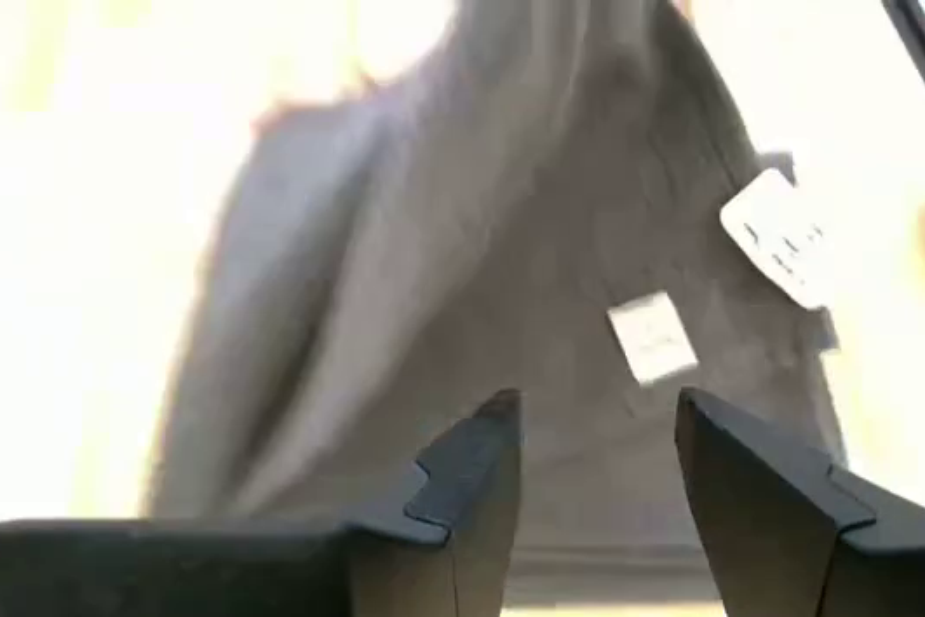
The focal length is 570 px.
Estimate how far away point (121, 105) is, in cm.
29.9
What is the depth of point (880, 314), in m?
0.241
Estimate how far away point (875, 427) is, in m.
0.224
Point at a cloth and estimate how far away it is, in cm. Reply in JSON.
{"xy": [464, 208], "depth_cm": 26.9}
